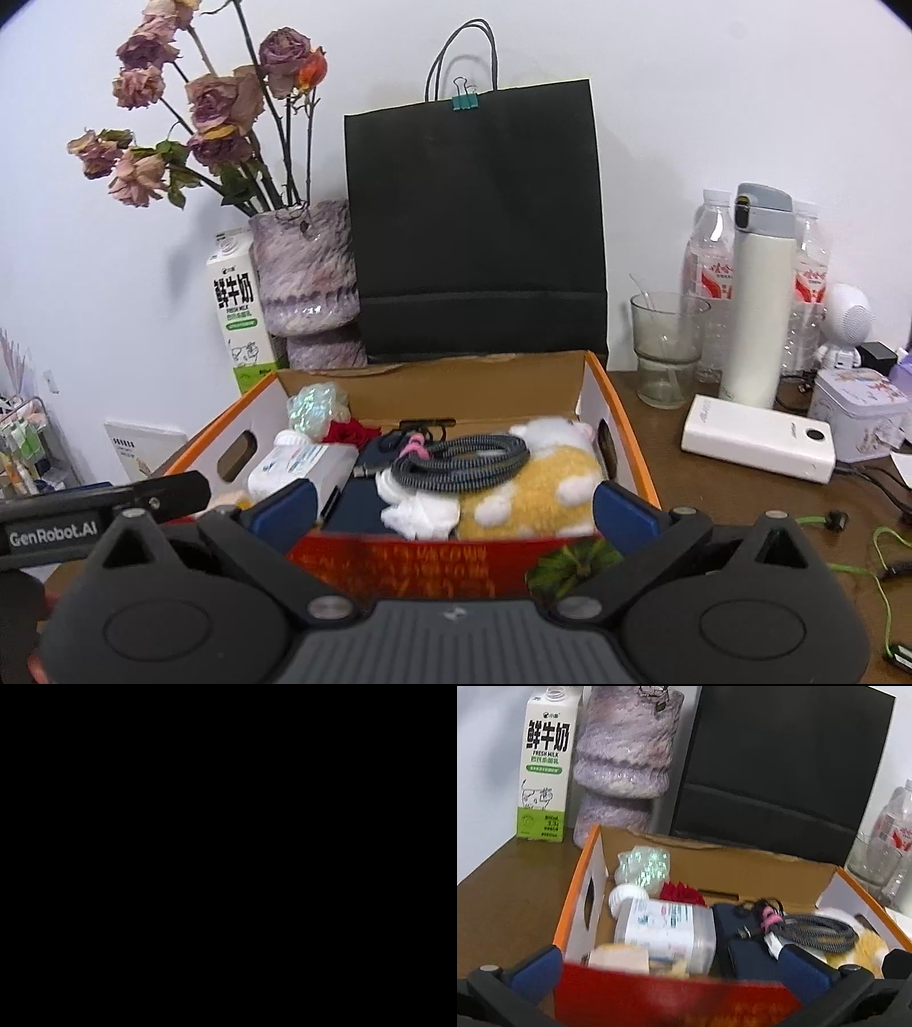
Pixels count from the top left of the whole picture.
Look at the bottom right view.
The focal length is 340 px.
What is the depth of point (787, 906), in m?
0.45
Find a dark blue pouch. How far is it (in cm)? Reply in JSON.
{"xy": [746, 954], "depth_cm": 26.9}
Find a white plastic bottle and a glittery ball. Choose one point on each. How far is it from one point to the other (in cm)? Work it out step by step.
White plastic bottle: pixel (665, 928), depth ≈ 27.6 cm
Glittery ball: pixel (644, 866), depth ≈ 35.8 cm
Difference across the image ≈ 5.5 cm
Depth difference = 35.8 − 27.6 = 8.2 cm
Distance = √(difference across the image² + depth difference²) = √(5.5² + 8.2²) = 9.9 cm
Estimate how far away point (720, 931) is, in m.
0.30
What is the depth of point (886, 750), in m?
0.48
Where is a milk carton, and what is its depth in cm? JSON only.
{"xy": [547, 764], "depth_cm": 43.0}
